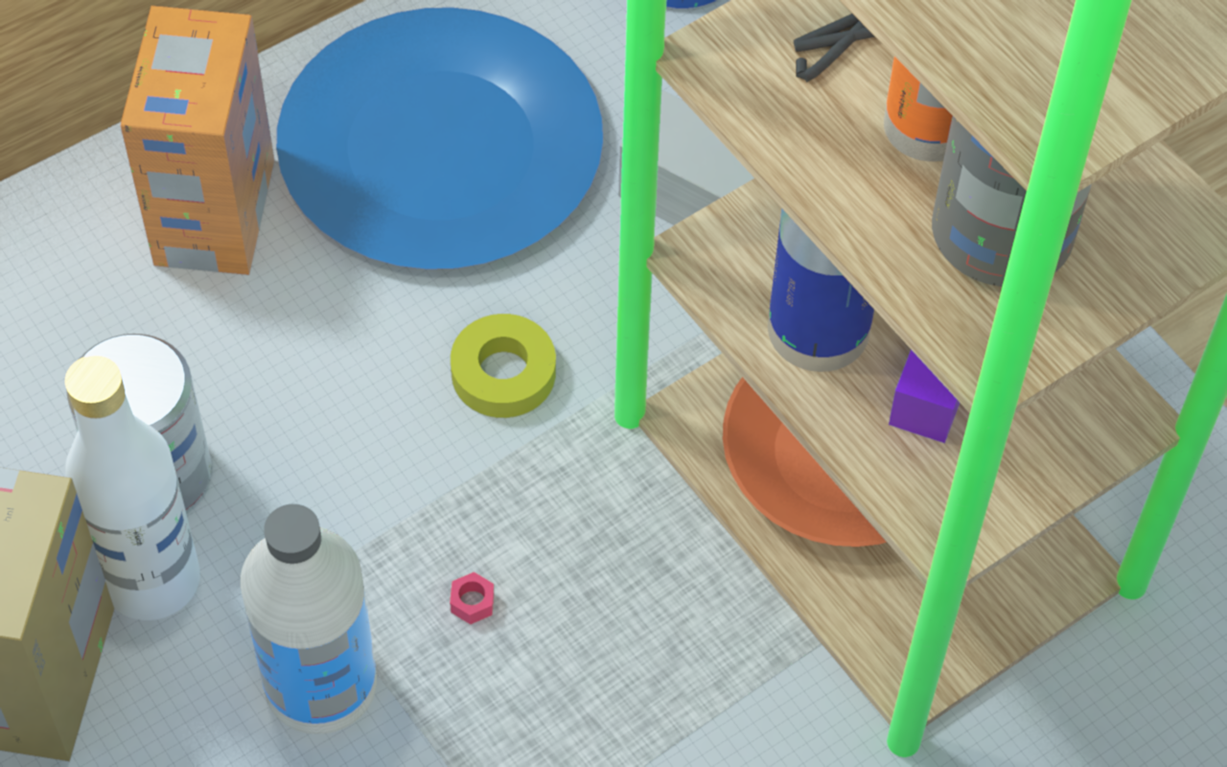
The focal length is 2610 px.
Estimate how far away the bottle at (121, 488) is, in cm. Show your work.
Physical span ≈ 5.5 cm
Endpoints: (81, 503), (174, 469)
Apparent span = √((174 − 81)² + (503 − 469)²) = 99 px
Distance = focal length × physical span ÷ apparent span = 2610 × 5.5 ÷ 99 = 145.0 cm
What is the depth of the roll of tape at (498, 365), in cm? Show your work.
Physical span ≈ 6.7 cm
Endpoints: (451, 365), (555, 365)
Apparent span = 555 − 451 = 104 px
Distance = focal length × physical span ÷ apparent span = 2610 × 6.7 ÷ 104 = 168.1 cm
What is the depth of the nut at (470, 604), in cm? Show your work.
Physical span ≈ 3.2 cm
Endpoints: (469, 623), (474, 572)
Apparent span = √((474 − 469)² + (623 − 572)²) = 51 px
Distance = focal length × physical span ÷ apparent span = 2610 × 3.2 ÷ 51 = 163.8 cm
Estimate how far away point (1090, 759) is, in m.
1.551
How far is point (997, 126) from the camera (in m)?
1.106
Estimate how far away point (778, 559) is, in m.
1.609
